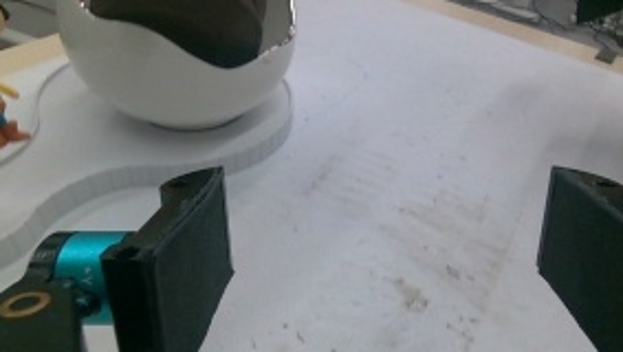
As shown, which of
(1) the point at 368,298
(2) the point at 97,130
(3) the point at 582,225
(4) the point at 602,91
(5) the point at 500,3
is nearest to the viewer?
(3) the point at 582,225

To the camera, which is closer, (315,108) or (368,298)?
(368,298)

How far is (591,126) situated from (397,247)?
0.812ft

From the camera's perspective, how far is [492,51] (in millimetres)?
501

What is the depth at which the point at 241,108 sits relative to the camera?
0.296 metres

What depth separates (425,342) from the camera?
21.8 cm

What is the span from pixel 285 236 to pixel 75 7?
0.158m

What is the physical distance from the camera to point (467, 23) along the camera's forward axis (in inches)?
23.47

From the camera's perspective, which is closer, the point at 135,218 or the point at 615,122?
the point at 135,218

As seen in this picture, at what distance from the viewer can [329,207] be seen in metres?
0.285

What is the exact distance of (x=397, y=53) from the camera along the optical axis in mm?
468

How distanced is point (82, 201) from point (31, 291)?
0.217 metres

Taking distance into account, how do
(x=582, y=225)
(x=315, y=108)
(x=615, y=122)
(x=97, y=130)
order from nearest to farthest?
1. (x=582, y=225)
2. (x=97, y=130)
3. (x=315, y=108)
4. (x=615, y=122)

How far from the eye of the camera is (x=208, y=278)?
0.094 m

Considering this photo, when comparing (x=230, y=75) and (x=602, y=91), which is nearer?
(x=230, y=75)

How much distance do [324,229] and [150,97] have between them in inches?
4.72

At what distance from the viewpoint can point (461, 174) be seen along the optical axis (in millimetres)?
323

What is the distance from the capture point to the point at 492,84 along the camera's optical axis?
1.437 feet

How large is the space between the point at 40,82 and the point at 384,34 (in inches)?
12.56

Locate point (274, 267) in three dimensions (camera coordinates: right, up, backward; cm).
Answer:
(-1.9, -4.7, -24.6)

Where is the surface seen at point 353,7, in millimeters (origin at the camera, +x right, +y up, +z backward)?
(49, 193, -555)

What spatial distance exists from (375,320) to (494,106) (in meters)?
0.255

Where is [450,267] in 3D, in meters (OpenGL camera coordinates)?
(0.076, -0.050, -0.256)
